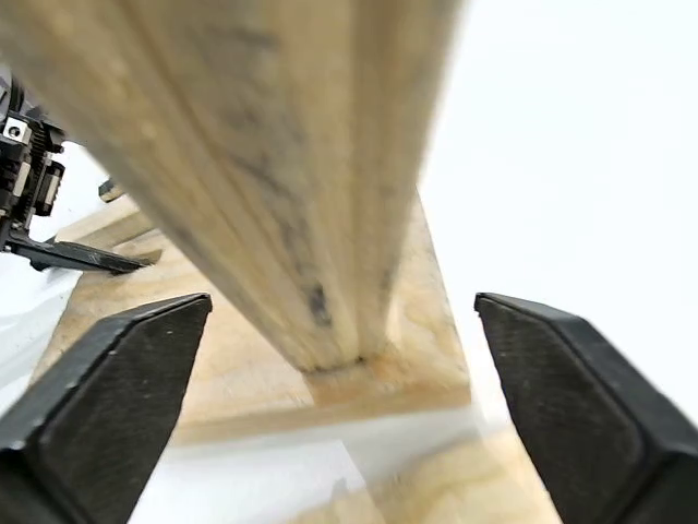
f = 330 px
Need to know the nearer one: the surface at 61,167 or the surface at 377,396. Tell me briefly.
Closer: the surface at 377,396

what's the real distance the surface at 518,112 to the surface at 377,396
Give it in centimeters. Tell me briefly.
Roughly 21.7 cm.

Next: the surface at 518,112 or the surface at 303,366, which is closer to the camera? Answer in a sentence.
I'd say the surface at 303,366.

